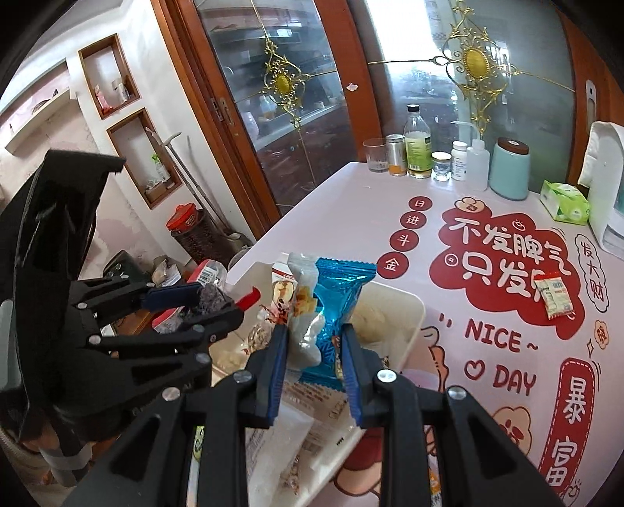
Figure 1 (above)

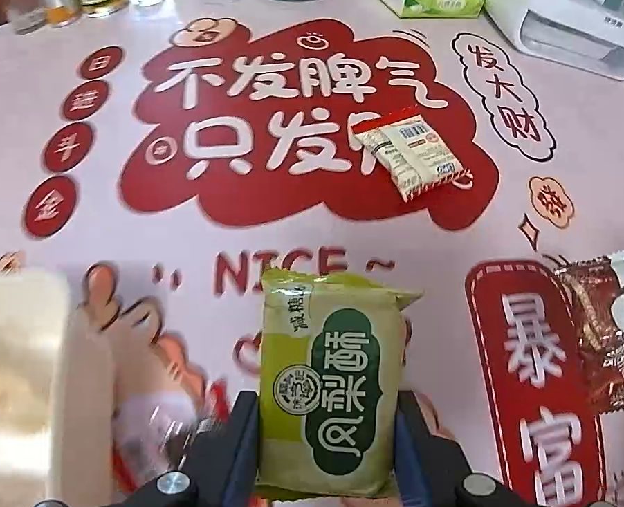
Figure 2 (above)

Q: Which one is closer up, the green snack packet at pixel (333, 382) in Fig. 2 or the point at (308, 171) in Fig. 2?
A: the green snack packet at pixel (333, 382) in Fig. 2
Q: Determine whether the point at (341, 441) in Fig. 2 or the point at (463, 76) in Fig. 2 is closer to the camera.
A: the point at (341, 441) in Fig. 2
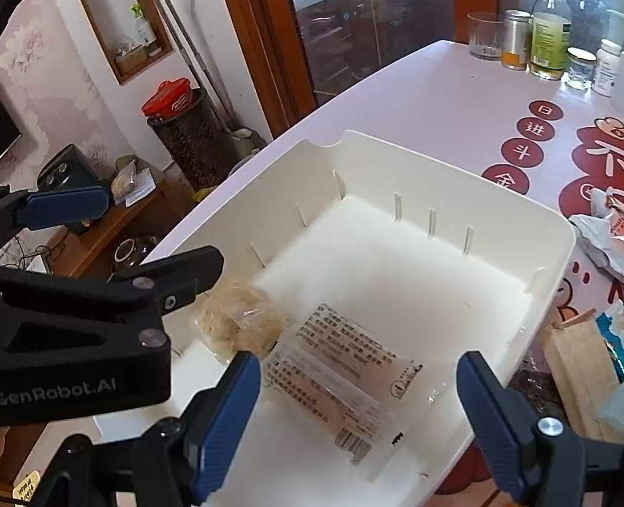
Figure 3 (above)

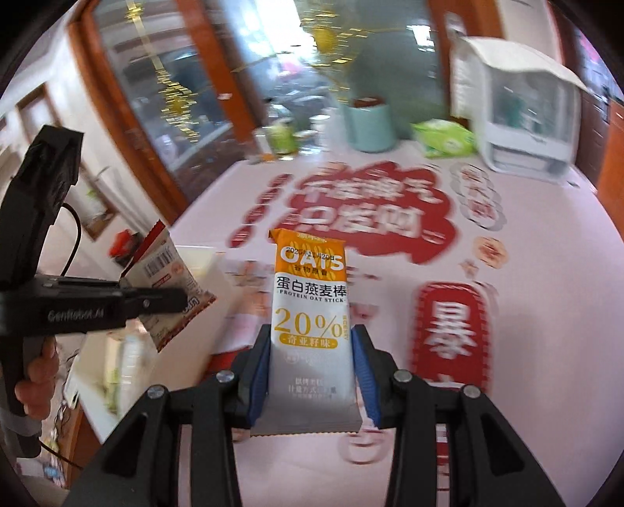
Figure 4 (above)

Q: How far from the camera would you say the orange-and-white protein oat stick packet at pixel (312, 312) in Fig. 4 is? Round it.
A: 5 inches
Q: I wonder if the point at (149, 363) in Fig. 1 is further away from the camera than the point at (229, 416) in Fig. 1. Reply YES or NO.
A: YES
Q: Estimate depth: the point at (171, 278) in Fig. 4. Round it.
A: 6 inches
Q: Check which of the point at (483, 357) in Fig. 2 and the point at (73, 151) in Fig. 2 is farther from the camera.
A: the point at (73, 151) in Fig. 2
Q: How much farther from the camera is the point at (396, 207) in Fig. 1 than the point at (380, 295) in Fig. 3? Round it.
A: 8 inches
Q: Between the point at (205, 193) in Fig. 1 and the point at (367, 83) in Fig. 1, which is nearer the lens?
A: the point at (367, 83) in Fig. 1
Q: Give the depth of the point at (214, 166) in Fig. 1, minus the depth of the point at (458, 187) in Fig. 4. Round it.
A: 32 inches
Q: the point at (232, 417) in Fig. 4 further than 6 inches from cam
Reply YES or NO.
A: NO
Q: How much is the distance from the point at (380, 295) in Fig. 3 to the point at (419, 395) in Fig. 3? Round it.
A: 4 inches
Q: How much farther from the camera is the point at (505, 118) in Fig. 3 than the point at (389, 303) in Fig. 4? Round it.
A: 5 inches
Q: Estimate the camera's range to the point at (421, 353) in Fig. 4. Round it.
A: 9 inches
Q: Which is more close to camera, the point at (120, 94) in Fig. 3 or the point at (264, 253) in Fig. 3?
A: the point at (264, 253) in Fig. 3
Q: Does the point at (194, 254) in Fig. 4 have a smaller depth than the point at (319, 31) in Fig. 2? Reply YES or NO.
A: YES
